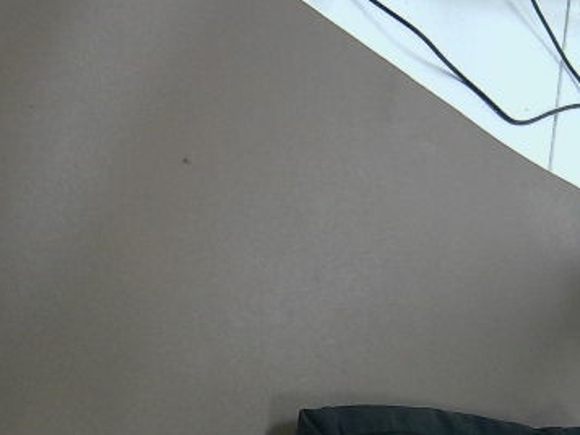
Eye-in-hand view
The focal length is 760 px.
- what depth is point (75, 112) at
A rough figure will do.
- approximately 28 centimetres
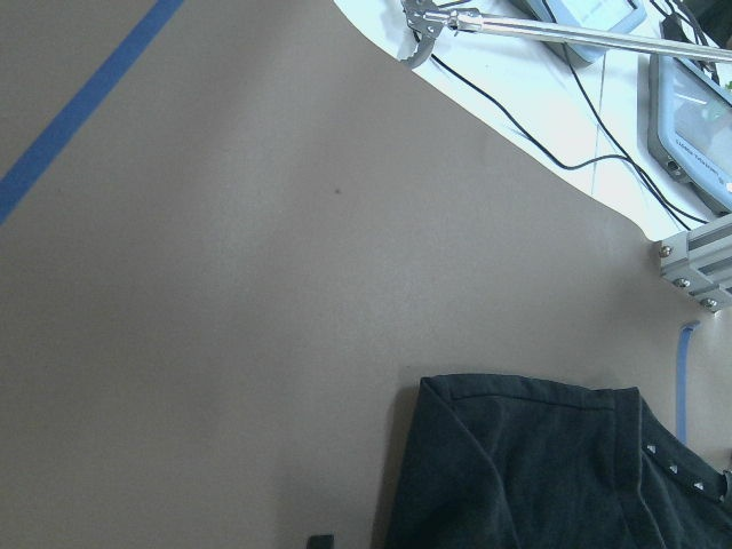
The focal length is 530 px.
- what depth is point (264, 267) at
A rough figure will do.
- approximately 25 centimetres
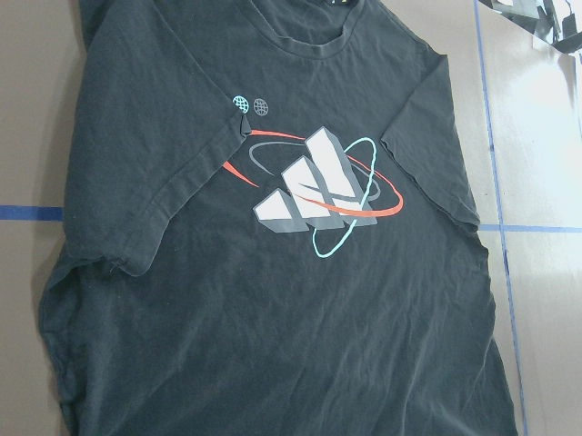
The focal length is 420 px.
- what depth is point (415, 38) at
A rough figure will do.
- approximately 60 centimetres
